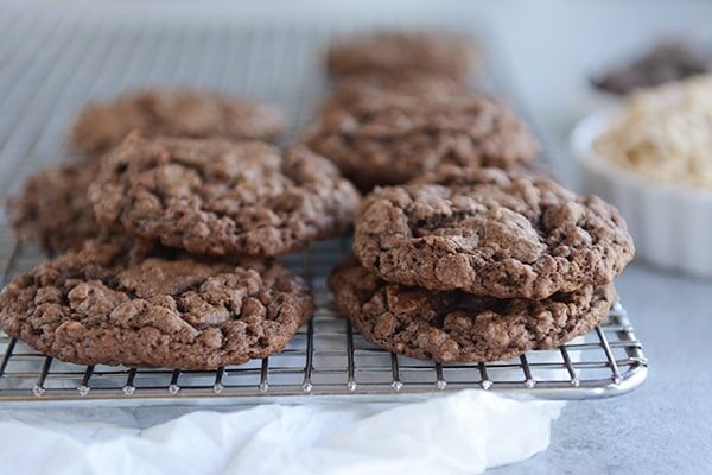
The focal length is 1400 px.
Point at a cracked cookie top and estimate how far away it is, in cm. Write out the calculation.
Pixel: (491, 234)
Endpoints: (356, 227), (631, 244)
Size in pixels = √((631 - 356)² + (244 - 227)²) = 276 px
True size ≈ 7.8 cm
Distance from the camera = focal length · true size / size in pixels = 1400 · 7.8 / 276 = 39.6 cm
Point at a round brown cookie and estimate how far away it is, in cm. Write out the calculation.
Pixel: (462, 318)
Endpoints: (338, 309), (599, 323)
Size in pixels = √((599 - 338)² + (323 - 309)²) = 261 px
True size ≈ 7.3 cm
Distance from the camera = focal length · true size / size in pixels = 1400 · 7.3 / 261 = 39.2 cm
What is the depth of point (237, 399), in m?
0.376
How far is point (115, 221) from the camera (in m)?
0.423
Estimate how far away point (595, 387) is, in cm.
37.7
